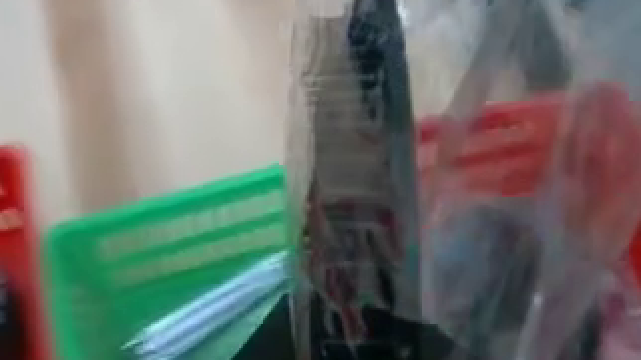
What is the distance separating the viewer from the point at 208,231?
250mm

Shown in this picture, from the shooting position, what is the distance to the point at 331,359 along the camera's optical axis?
0.235 feet

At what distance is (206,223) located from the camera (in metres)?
0.245

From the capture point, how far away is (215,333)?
0.257 meters

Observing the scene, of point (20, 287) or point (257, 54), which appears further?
point (257, 54)

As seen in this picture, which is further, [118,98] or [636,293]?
[118,98]

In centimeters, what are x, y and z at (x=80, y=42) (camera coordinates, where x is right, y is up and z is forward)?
(-12.1, 6.9, 32.0)

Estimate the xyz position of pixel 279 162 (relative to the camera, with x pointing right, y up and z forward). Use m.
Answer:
(-0.020, 0.008, 0.304)

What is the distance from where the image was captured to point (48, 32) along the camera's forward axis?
1.050 ft

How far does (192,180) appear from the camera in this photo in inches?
11.62

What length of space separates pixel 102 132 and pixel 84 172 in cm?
2.2

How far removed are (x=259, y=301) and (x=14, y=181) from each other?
0.107 m

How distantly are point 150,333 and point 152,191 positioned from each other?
0.226 ft

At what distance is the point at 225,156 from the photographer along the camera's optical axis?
0.302 meters

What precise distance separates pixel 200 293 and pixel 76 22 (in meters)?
0.159

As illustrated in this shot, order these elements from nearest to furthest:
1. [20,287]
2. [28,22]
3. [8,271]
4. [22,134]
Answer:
[20,287]
[8,271]
[22,134]
[28,22]

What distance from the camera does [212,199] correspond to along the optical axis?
0.771 ft
